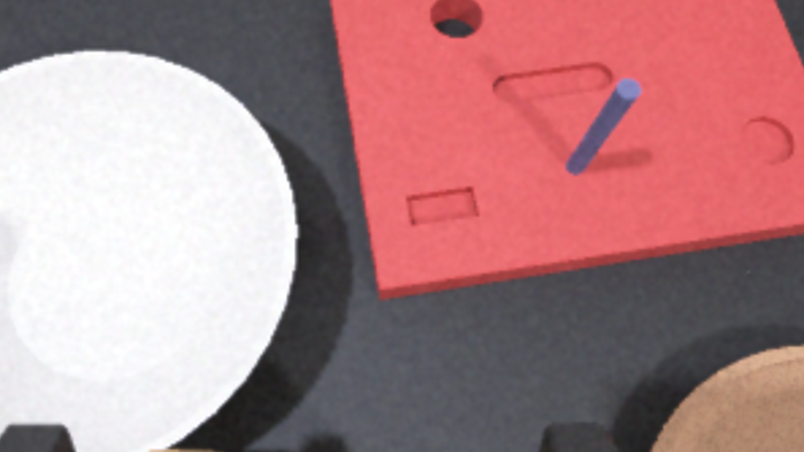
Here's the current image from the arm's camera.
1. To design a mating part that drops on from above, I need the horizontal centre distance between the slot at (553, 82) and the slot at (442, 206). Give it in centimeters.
6.3 centimetres
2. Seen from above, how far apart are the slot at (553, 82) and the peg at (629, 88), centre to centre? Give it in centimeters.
3.4 centimetres
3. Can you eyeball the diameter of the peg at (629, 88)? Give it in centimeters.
0.7 centimetres
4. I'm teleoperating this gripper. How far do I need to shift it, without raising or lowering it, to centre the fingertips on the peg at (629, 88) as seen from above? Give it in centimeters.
12.3 centimetres
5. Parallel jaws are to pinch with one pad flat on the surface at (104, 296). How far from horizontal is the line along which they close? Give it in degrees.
90 degrees
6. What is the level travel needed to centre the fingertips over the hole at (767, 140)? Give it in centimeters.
18.0 centimetres
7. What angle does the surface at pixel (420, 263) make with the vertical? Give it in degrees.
90 degrees
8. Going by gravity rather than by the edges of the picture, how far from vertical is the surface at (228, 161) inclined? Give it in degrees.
38 degrees
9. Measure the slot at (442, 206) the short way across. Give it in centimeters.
1.1 centimetres
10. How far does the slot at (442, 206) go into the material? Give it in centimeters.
0.5 centimetres
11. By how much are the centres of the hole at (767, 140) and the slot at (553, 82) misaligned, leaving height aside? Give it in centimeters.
7.6 centimetres
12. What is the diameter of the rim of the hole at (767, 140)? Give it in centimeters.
1.8 centimetres
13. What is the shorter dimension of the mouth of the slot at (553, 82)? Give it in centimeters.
1.2 centimetres
